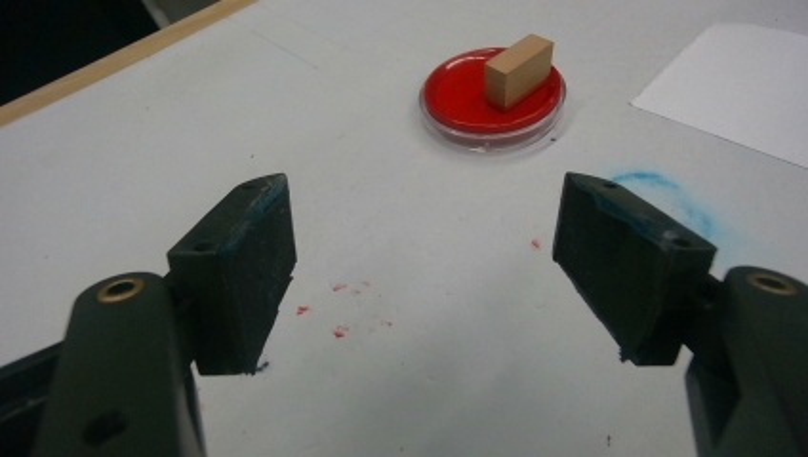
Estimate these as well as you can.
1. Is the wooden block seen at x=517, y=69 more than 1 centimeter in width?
yes
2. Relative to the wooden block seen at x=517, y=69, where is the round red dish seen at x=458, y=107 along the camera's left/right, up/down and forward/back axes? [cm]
left: 2.6 centimeters; down: 1.2 centimeters; forward: 2.4 centimeters
